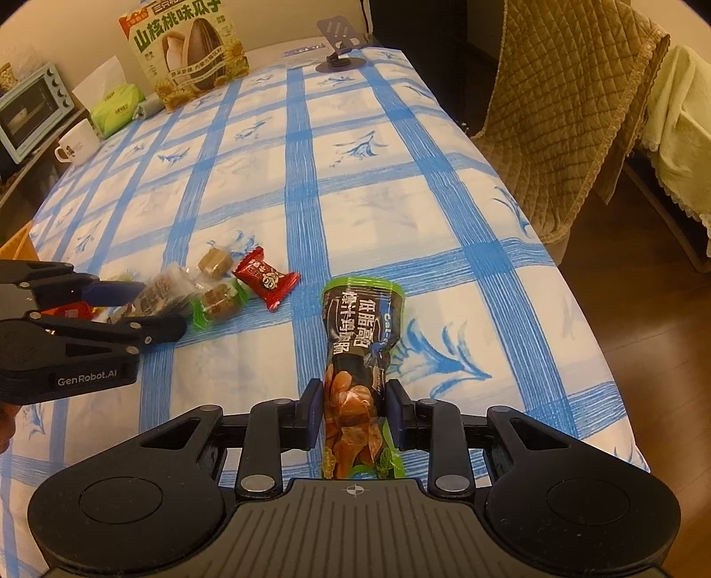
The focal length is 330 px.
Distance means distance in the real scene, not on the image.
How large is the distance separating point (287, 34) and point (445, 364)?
129.7 cm

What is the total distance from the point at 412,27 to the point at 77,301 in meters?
1.01

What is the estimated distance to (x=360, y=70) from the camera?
1.399 feet

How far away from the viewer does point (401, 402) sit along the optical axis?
10.6 centimetres

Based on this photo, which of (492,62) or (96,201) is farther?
(492,62)

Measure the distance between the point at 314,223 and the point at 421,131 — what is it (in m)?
0.16

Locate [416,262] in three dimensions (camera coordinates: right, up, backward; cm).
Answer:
(4.0, 3.0, -21.3)

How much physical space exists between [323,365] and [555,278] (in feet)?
0.52

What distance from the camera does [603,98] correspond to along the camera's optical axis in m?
0.38

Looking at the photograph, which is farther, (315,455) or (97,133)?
(97,133)

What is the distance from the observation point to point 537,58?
19.37 inches

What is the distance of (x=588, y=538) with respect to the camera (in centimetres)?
3.5

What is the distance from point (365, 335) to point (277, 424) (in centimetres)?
7.5

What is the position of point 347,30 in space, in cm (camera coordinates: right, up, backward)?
(-1.3, 45.0, -40.1)

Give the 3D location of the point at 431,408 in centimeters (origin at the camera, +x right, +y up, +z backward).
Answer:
(2.2, -3.0, -9.3)

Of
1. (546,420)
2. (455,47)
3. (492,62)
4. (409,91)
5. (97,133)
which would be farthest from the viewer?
(492,62)

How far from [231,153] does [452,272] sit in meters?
0.28

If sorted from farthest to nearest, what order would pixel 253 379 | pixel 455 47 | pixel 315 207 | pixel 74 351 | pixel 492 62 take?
1. pixel 492 62
2. pixel 455 47
3. pixel 315 207
4. pixel 253 379
5. pixel 74 351

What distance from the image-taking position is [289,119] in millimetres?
356

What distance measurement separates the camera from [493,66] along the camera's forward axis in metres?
2.08

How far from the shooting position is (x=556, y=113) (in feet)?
1.73

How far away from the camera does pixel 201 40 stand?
411 mm

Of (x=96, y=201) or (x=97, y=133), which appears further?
(x=97, y=133)
